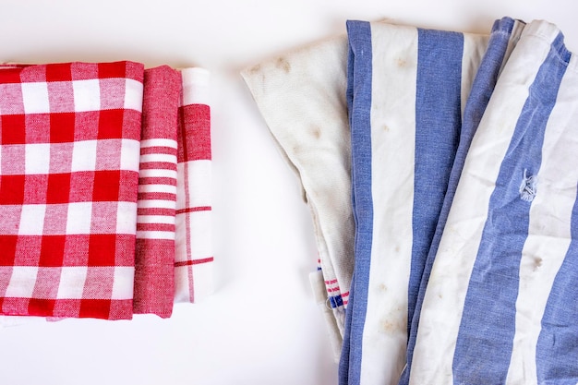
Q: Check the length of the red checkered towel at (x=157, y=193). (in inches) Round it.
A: Approx. 8in.
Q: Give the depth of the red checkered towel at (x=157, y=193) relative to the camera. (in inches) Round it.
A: Approx. 25in.
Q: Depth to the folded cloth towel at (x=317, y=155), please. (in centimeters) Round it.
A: Approx. 65cm.
